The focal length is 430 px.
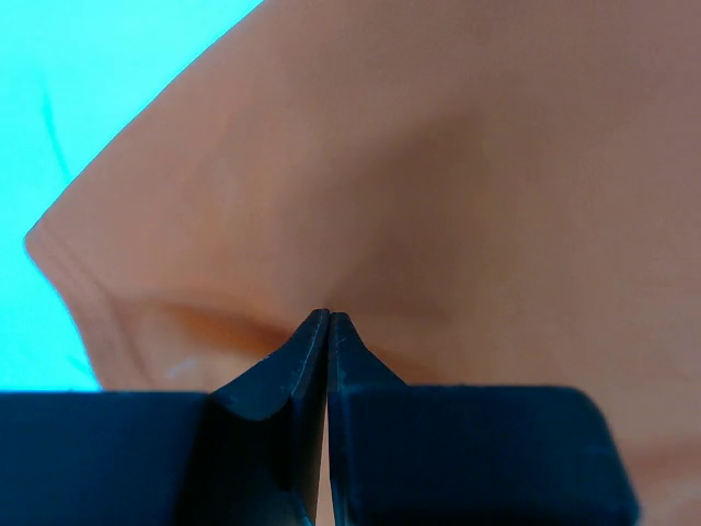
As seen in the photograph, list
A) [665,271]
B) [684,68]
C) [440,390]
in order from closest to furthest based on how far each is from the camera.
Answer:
[440,390]
[684,68]
[665,271]

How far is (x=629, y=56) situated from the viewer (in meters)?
0.114

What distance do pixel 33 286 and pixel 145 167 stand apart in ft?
0.275

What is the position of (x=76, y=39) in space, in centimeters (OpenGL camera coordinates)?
(-9.0, 7.6, -14.0)

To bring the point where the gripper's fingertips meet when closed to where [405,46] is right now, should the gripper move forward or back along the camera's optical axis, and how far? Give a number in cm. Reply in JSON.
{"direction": "back", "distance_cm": 2.7}

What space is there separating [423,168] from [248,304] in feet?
0.271

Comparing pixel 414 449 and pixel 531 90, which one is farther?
pixel 531 90

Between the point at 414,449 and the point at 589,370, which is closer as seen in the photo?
the point at 414,449

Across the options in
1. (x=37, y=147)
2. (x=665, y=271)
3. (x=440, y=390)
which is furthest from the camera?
(x=37, y=147)

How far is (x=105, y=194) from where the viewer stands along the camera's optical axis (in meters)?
0.158

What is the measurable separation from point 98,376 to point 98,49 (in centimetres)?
13.7

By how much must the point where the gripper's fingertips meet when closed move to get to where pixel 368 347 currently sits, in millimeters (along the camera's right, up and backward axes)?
(11, -2, 44)

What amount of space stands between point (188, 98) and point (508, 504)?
0.477 feet

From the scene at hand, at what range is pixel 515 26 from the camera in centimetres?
11.6

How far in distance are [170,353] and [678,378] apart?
19.3 cm

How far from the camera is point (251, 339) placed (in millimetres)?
169

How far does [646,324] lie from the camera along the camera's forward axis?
14.1cm

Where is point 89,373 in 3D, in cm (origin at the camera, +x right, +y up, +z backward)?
(-11.9, -4.8, -19.7)

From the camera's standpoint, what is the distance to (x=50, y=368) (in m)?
0.199

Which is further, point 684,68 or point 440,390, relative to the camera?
point 684,68

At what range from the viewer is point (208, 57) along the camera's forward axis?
132 mm

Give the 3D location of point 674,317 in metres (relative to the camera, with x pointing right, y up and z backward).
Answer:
(0.108, -0.016, -0.139)

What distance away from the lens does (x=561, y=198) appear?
0.131m

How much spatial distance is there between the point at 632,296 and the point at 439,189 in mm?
73

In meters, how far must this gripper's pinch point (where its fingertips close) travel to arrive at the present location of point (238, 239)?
0.044

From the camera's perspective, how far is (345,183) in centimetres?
14.1

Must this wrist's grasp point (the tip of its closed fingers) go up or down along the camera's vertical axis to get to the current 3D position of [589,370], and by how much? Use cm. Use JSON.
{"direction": "down", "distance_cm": 1.9}
